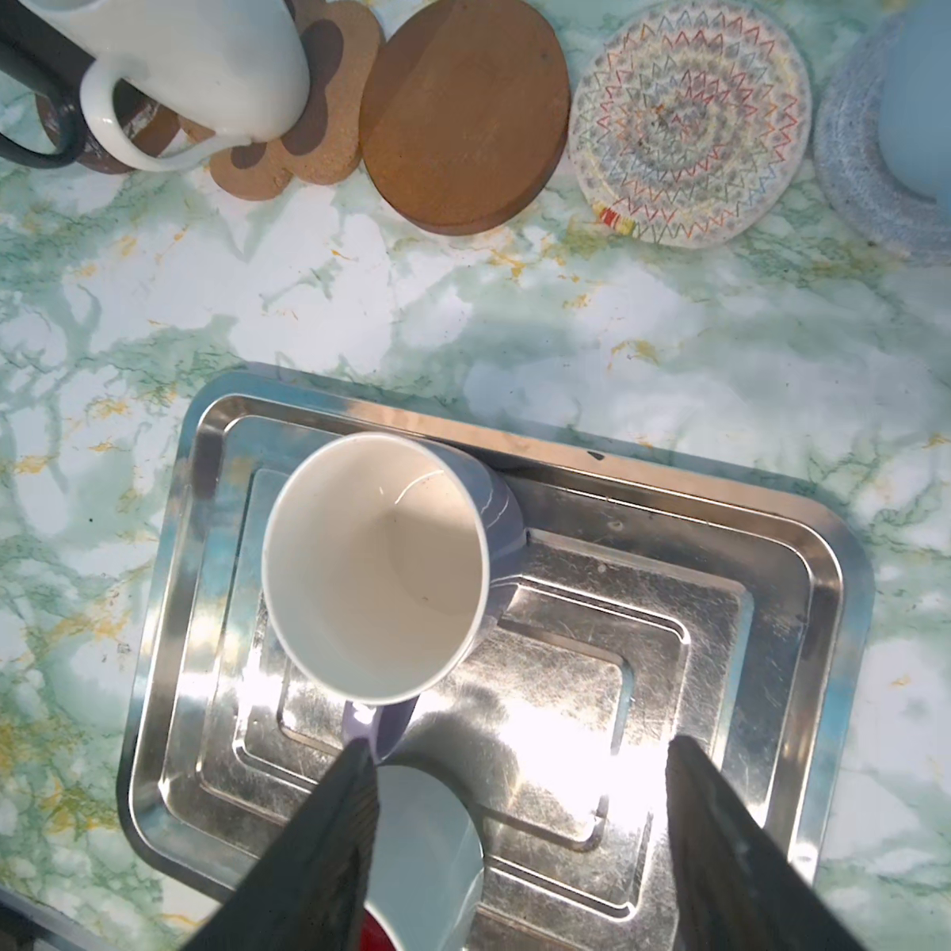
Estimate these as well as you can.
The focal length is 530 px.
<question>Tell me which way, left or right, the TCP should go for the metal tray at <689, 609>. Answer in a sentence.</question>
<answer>The lateral correction needed for the metal tray at <689, 609> is to the right.</answer>
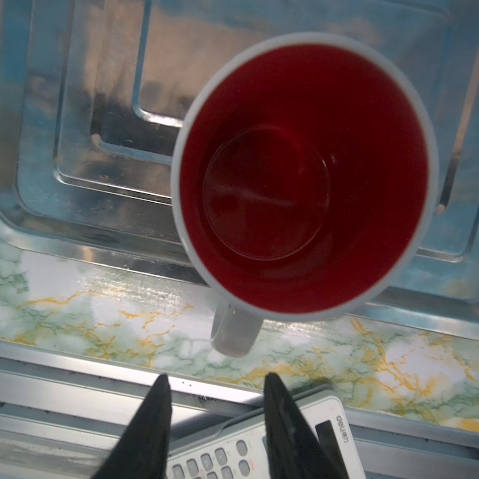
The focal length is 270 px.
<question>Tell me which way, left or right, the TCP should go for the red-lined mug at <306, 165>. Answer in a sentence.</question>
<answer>The lateral correction needed for the red-lined mug at <306, 165> is to the right.</answer>
